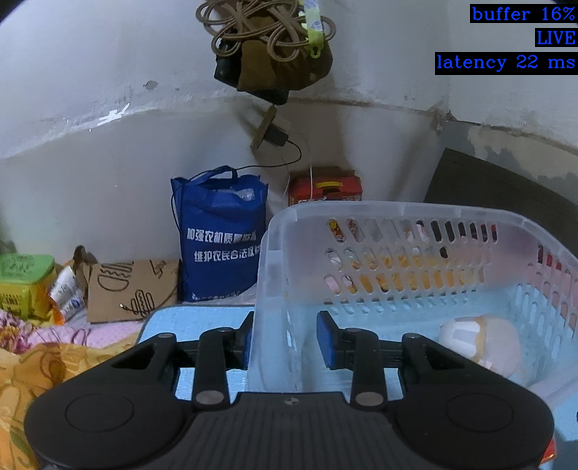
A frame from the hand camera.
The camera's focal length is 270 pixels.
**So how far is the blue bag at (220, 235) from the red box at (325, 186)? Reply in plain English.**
In the real scene, the blue bag at (220, 235) and the red box at (325, 186) are separated by 16.0 inches, point to point.

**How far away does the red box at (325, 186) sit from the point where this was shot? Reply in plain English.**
Seen from the camera, the red box at (325, 186) lies at a depth of 34.9 inches.

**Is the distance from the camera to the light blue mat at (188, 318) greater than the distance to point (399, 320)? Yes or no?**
Yes.

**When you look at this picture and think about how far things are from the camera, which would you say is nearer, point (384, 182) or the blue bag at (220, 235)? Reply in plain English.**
From the camera's viewpoint, the closer of point (384, 182) and the blue bag at (220, 235) is the blue bag at (220, 235).

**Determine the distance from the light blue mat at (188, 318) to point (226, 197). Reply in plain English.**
The light blue mat at (188, 318) and point (226, 197) sit about 17.7 inches from each other.

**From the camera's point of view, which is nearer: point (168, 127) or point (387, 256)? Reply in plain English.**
In this photo, of point (168, 127) and point (387, 256), the one closer to the camera is point (387, 256).

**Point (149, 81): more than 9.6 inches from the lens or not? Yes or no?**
Yes.

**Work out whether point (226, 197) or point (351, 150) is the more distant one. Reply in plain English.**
In terms of distance to the camera, between point (226, 197) and point (351, 150) the larger belongs to point (351, 150).

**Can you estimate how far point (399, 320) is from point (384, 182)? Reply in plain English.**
The segment joining point (384, 182) and point (399, 320) has a length of 36.2 inches.

